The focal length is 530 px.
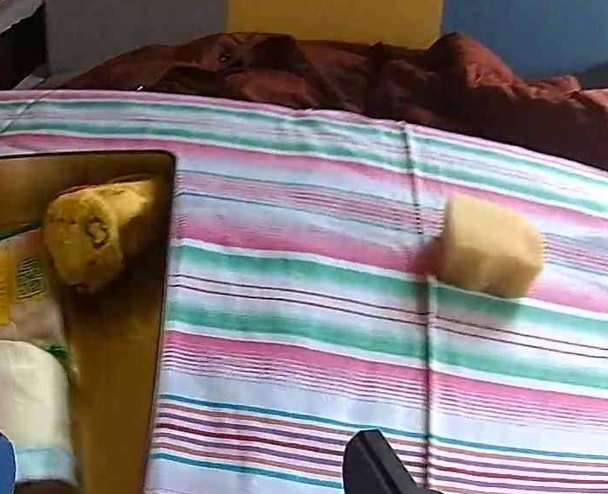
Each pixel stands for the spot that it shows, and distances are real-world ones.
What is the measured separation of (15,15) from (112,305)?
2.736 feet

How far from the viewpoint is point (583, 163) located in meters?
0.523

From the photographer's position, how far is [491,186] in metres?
0.418

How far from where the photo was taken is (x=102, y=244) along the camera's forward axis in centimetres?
25.4

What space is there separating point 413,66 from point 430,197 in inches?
18.33

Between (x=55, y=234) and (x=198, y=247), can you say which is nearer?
(x=55, y=234)

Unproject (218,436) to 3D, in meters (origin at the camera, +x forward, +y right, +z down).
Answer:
(0.226, -0.037, 0.085)

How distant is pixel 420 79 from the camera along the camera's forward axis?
74.6cm

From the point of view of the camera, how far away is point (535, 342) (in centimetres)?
29.8

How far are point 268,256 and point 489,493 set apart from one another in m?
0.184

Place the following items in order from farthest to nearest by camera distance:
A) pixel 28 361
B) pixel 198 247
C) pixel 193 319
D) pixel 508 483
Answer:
pixel 198 247, pixel 193 319, pixel 508 483, pixel 28 361

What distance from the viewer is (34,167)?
0.965 feet

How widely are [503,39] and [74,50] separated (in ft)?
2.738

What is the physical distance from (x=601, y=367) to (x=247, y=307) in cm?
22.6

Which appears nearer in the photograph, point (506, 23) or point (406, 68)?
point (406, 68)

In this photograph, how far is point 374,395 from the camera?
25.3 cm

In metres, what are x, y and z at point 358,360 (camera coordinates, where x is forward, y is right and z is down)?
(0.268, 0.029, 0.057)

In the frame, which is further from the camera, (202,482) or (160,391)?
(160,391)

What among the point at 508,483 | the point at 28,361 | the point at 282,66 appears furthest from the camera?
the point at 282,66

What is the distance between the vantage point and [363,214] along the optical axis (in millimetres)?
361

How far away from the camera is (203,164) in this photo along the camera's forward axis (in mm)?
388

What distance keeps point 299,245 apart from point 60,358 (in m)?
0.161

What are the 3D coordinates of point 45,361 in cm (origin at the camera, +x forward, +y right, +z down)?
(19.8, -10.7, 4.8)
